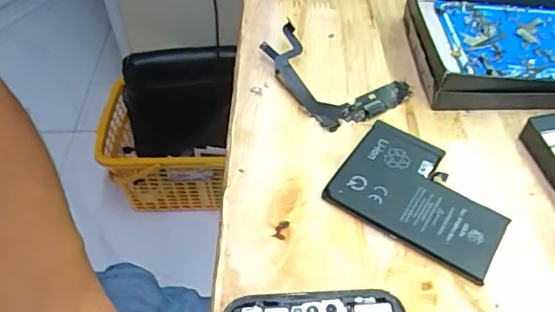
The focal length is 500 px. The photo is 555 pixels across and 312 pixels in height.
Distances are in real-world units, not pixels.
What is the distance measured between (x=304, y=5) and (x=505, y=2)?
14.4 cm

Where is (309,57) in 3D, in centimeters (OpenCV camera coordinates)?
(2.3, -6.9, 34.6)

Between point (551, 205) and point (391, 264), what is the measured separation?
98 mm

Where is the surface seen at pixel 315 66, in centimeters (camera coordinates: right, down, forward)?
(2.6, -6.1, 34.0)

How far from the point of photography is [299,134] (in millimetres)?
297

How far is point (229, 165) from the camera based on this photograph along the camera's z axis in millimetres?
281

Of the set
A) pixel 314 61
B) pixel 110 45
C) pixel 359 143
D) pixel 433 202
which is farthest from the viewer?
pixel 110 45

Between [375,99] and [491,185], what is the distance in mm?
87

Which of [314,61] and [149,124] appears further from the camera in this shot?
[149,124]

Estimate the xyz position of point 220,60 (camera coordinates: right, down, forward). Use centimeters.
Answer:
(-10.9, -18.3, 96.0)

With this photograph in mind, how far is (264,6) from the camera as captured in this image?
1.242 ft

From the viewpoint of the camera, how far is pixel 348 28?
0.359 metres

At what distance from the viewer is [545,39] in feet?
1.051

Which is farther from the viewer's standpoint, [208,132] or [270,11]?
[208,132]

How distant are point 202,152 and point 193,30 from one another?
23.7 centimetres

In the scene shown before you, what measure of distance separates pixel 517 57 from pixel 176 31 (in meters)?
0.779

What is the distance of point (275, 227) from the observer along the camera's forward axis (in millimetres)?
256

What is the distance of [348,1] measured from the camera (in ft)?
1.256

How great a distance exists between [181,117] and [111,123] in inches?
5.52

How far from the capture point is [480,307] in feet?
0.743

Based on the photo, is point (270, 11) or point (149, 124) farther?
point (149, 124)

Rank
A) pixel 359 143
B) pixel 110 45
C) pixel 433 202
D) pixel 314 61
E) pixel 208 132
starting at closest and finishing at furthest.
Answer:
pixel 433 202 < pixel 359 143 < pixel 314 61 < pixel 208 132 < pixel 110 45

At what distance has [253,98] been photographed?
0.316 metres
